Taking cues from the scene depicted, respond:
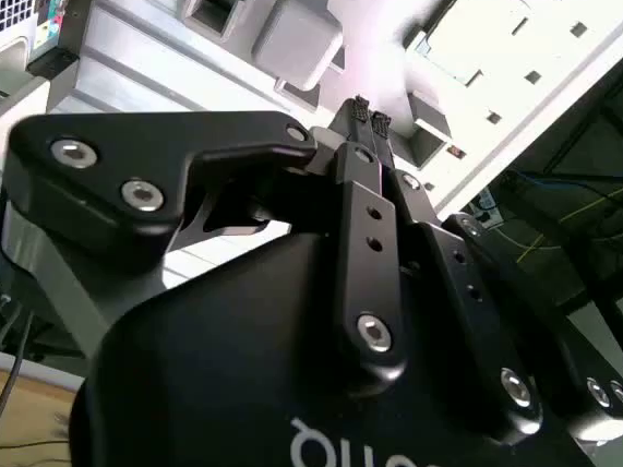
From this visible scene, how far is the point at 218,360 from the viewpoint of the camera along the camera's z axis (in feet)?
0.208

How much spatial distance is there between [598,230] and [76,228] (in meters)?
1.670

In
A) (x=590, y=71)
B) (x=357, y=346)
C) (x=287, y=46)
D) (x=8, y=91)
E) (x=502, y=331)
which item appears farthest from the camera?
(x=590, y=71)

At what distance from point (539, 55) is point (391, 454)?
1.054 ft

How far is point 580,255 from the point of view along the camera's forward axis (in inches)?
54.38

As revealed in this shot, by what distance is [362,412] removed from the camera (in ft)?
0.223

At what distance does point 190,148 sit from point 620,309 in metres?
1.414

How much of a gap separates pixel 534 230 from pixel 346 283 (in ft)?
4.975

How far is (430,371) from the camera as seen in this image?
0.268 feet

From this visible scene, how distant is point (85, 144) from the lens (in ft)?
0.256

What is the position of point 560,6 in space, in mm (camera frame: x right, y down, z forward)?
(165, -151, 277)

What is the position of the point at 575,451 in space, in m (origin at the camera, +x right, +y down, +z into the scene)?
(0.052, 0.043, 0.084)

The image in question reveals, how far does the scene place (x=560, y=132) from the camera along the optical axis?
116.0 centimetres

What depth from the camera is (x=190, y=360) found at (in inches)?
2.42

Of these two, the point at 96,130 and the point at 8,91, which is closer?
the point at 96,130

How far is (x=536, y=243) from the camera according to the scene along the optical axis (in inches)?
56.66

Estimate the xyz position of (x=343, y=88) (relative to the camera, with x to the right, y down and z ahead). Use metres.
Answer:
(0.024, -0.107, 0.319)

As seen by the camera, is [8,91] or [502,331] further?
[8,91]

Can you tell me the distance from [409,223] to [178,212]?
0.212 feet

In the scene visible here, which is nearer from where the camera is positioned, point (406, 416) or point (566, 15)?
point (406, 416)

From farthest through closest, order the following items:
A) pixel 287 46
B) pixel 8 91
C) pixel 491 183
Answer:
pixel 491 183 → pixel 8 91 → pixel 287 46

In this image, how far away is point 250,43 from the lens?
300mm

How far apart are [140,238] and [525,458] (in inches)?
3.03
